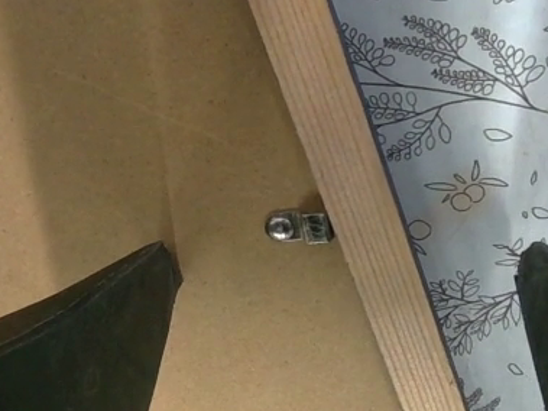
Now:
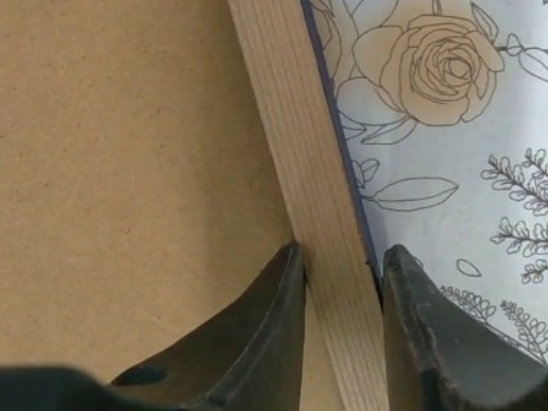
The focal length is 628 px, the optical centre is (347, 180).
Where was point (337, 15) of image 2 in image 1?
out of view
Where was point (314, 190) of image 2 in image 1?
out of view
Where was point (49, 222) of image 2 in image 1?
out of view
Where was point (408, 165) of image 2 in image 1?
out of view
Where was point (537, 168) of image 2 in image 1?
out of view
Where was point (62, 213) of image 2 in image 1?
out of view
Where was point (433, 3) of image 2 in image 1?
out of view
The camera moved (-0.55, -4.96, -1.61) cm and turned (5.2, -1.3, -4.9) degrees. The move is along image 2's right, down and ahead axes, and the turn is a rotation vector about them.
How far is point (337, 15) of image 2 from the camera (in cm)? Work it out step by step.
Same point in image 1: out of view, so can't triangulate
Depth ≈ 14.5 cm
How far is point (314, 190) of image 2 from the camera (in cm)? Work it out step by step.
Same point in image 1: out of view, so can't triangulate
Depth ≈ 13.9 cm
